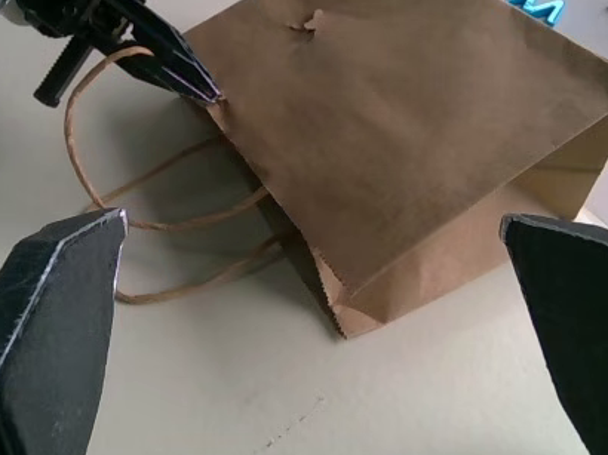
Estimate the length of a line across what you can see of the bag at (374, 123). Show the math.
Physical size: about 15.0 cm
Opposite edges: (269, 190), (535, 21)
Size in pixels = sqrt((535 - 269)^2 + (190 - 21)^2) = 315 px
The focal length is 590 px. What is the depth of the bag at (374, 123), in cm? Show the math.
Depth = focal length * physical size / size in pixels = 590 * 15.0 / 315 = 28.1 cm
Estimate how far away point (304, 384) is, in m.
0.242
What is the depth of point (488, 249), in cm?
28.0
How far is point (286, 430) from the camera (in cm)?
22.8
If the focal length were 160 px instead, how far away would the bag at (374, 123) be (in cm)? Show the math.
Depth = focal length * physical size / size in pixels = 160 * 15.0 / 315 = 7.6 cm
